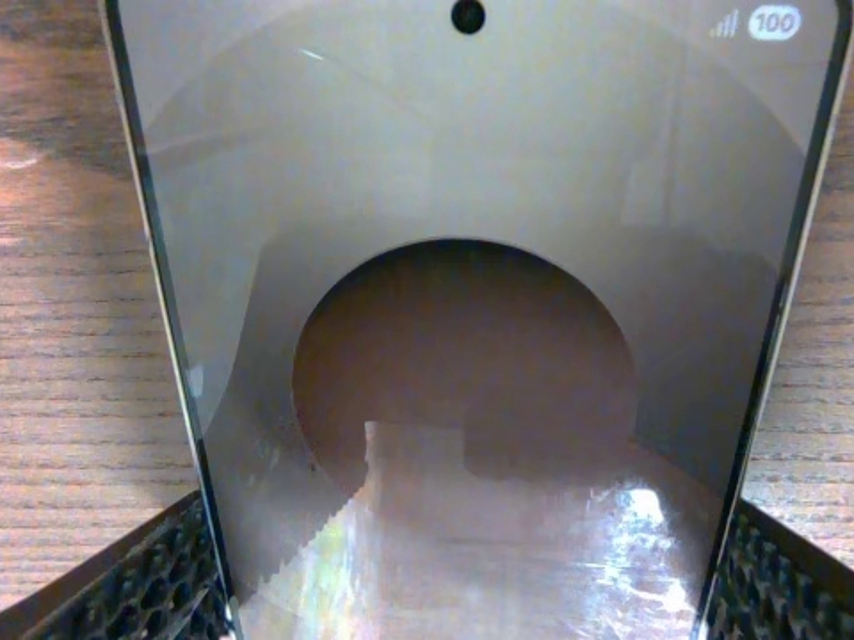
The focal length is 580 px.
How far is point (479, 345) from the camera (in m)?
0.082
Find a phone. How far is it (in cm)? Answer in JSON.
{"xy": [481, 189], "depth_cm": 7.1}
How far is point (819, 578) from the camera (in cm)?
6.5
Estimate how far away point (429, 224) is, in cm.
7.3
